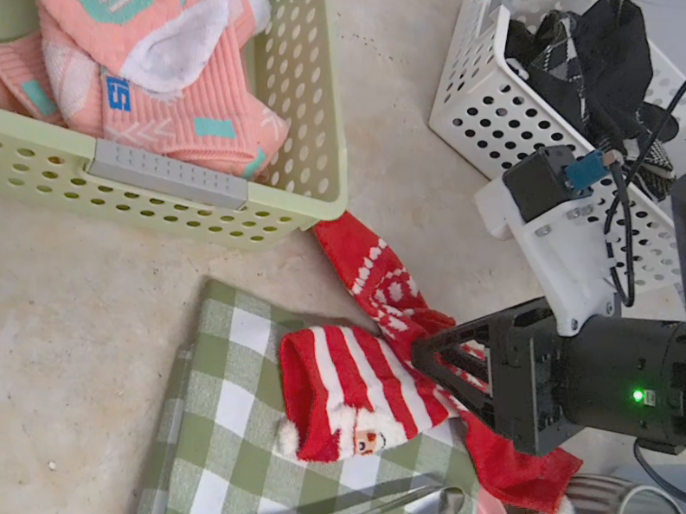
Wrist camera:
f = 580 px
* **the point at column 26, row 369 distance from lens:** 26.5 cm
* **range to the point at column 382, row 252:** 41.2 cm
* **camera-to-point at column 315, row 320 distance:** 39.9 cm
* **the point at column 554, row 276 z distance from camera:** 33.1 cm
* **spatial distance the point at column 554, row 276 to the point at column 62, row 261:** 25.7 cm
